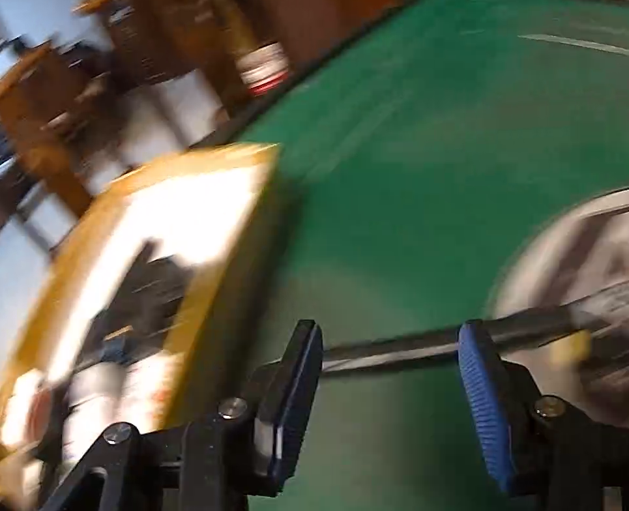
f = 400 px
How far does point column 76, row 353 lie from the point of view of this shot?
approximately 25.5 cm

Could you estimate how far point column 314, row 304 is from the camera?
approximately 22.4 cm

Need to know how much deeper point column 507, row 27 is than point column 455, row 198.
approximately 11.2 cm

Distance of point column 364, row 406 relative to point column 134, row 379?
approximately 12.2 cm

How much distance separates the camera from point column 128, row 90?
approximately 343.8 cm

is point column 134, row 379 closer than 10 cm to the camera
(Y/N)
N

